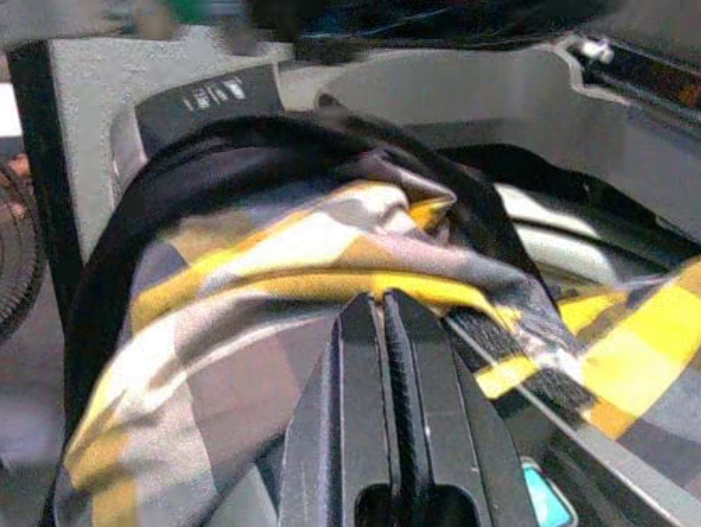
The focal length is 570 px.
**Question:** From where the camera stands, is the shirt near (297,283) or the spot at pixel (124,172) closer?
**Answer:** The shirt near (297,283).

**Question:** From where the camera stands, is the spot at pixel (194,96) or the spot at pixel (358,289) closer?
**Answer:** The spot at pixel (358,289).

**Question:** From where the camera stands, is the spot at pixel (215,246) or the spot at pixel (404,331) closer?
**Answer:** The spot at pixel (404,331).

